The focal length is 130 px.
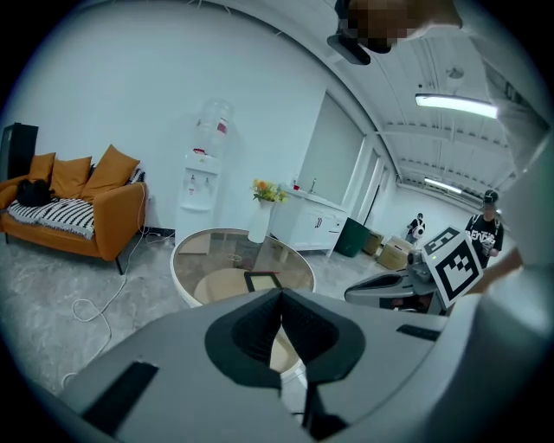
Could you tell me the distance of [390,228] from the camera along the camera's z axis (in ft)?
12.88

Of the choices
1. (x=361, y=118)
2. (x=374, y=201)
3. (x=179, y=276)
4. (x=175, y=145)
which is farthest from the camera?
(x=374, y=201)

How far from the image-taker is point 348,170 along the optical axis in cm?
238.0

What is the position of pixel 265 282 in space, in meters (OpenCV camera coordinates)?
(-0.049, 0.203, 0.419)

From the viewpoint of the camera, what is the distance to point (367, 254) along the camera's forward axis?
8.990 feet

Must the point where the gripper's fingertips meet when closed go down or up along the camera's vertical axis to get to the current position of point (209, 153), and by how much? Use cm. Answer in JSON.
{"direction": "up", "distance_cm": 60.0}

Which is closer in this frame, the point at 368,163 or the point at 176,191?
the point at 176,191

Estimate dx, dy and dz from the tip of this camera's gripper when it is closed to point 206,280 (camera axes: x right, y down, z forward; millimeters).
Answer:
(-234, 126, 245)

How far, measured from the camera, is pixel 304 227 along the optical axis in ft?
4.54

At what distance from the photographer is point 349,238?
6.897 ft

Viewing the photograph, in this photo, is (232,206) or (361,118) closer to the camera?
(232,206)

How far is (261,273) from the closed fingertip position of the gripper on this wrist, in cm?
38.0

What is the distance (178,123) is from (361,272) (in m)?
2.85

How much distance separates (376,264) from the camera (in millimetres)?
2300

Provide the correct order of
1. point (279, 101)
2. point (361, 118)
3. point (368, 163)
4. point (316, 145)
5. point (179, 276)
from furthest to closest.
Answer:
1. point (368, 163)
2. point (361, 118)
3. point (316, 145)
4. point (279, 101)
5. point (179, 276)

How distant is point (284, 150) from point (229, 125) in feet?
2.33

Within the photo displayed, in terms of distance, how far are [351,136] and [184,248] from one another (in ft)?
9.80

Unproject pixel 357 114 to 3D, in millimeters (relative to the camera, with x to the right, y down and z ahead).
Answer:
(1486, -2061, 1844)

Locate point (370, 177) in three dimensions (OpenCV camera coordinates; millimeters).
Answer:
(2456, -1215, 3015)

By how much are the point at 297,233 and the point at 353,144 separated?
2.29m

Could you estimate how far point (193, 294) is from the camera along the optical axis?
0.922ft

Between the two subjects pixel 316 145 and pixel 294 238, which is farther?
pixel 316 145

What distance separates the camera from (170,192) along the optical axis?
39.67 inches

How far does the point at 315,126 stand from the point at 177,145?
1751mm

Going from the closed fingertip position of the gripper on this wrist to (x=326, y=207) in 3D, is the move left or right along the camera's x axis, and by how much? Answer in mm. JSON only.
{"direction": "right", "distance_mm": 533}

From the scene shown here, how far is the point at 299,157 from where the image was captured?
1.57 meters

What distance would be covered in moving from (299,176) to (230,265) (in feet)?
5.35
